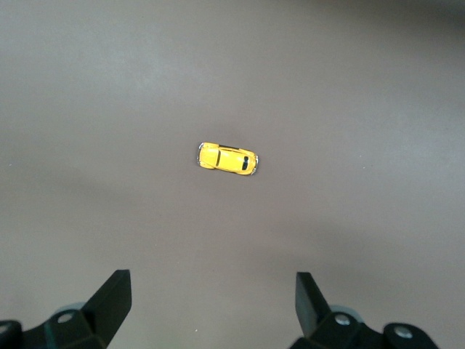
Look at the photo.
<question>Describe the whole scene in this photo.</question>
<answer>A small yellow toy car sits on a plain grey surface, seen from above. Two black gripper fingers with round metal fasteners reach in from the bottom corners. The rest of the surface looks empty.</answer>
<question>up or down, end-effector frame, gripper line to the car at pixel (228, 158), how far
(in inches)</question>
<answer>2in up in the wrist view.</answer>
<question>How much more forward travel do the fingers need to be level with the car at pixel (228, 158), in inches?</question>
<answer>The car at pixel (228, 158) is 14in ahead.</answer>
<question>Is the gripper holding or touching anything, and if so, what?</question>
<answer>No, the gripper is open and isn't holding or touching anything.</answer>
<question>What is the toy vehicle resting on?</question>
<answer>A plain grey surface</answer>
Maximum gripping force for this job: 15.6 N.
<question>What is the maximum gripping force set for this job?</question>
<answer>15.6 N</answer>
